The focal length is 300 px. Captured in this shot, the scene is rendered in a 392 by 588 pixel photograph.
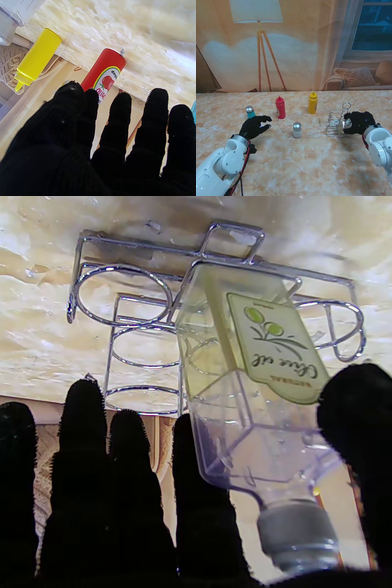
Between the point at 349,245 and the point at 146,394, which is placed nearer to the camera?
the point at 349,245

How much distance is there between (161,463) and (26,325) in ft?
0.88

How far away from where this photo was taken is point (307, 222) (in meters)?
0.16

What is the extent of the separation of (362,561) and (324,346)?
422 millimetres

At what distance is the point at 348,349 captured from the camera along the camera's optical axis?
27.7 centimetres

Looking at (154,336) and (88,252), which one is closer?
(88,252)

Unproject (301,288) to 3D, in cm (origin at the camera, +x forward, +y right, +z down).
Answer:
(20.2, 6.7, -6.7)

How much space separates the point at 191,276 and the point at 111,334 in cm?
10.1

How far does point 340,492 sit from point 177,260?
0.53m

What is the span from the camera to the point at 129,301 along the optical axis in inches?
8.19

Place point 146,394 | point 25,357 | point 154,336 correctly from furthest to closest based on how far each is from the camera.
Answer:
1. point 146,394
2. point 25,357
3. point 154,336

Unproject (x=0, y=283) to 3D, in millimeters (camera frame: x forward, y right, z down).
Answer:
(191, -136, -76)

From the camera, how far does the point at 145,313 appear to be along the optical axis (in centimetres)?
22.5

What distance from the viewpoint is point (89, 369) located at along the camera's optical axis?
32.4cm

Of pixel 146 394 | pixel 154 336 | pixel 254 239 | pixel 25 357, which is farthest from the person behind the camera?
pixel 146 394

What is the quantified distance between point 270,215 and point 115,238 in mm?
82

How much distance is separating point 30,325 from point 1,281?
5.7cm

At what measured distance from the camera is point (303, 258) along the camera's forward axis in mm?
179

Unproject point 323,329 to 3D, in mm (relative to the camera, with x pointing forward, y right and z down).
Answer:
(247, 97, -49)

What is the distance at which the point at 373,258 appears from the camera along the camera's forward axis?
0.18 meters

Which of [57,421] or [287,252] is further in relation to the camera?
[57,421]

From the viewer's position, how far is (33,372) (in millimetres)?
332

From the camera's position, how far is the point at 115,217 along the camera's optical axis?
14.8 cm
